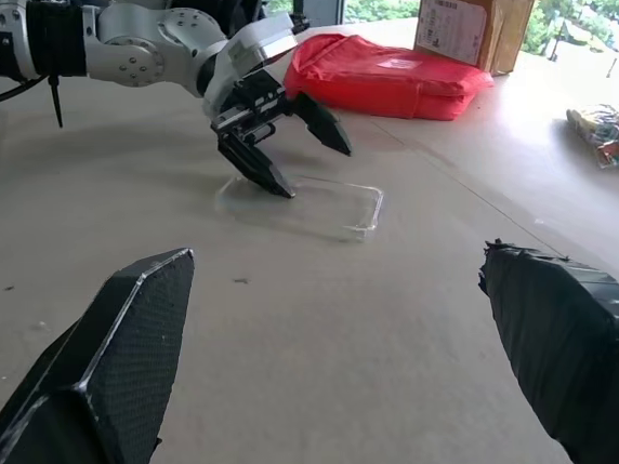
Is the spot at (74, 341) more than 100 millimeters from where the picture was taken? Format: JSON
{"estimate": false}
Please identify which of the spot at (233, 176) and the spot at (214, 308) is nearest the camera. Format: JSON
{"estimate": "spot at (214, 308)"}
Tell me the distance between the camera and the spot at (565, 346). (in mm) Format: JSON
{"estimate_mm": 71}
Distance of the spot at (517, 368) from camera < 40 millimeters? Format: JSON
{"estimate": false}
